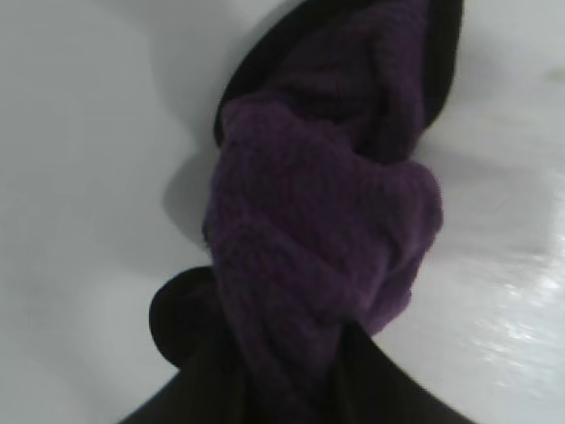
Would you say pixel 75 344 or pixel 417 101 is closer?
pixel 417 101

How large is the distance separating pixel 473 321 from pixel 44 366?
14.2 centimetres

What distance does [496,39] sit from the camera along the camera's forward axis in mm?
115

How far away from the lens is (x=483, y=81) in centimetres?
11.9

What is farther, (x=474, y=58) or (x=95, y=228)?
(x=95, y=228)

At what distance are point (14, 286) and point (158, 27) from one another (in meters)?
0.10

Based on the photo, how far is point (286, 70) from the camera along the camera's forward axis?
0.12 m

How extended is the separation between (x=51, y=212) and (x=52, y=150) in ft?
0.07

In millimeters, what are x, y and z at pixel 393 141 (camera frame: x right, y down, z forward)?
(27, -17, 122)

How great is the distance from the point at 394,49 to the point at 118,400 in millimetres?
144

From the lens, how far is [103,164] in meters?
0.15

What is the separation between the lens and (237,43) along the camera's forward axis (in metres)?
0.13

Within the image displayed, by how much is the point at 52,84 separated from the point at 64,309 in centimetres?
7.3

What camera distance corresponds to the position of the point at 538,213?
0.13 meters

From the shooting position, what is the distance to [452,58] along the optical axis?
0.12 meters

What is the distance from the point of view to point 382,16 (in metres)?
0.12

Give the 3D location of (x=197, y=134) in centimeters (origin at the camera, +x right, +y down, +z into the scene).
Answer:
(-2.3, -2.1, 13.7)

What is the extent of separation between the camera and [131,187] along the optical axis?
0.481ft

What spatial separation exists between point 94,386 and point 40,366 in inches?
0.82

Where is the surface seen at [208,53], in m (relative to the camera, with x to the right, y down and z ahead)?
(-0.019, -0.041, 0.129)

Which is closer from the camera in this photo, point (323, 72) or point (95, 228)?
point (323, 72)
